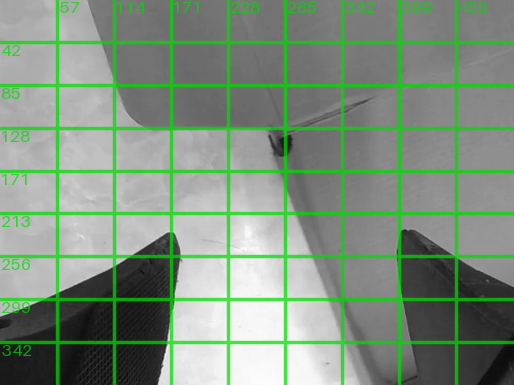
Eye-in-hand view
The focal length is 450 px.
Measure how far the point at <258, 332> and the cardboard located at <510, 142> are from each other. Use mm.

~183 mm

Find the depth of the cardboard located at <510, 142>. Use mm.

~246 mm

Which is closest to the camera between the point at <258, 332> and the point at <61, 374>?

The point at <61, 374>

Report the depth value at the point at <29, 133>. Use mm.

~235 mm

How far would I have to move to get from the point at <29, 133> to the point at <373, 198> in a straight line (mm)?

~183 mm

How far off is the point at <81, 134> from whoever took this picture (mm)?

~236 mm

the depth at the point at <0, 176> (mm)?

~240 mm

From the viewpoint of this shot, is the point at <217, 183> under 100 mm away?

No

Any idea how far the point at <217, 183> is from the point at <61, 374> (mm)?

~174 mm

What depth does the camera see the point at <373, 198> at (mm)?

~251 mm

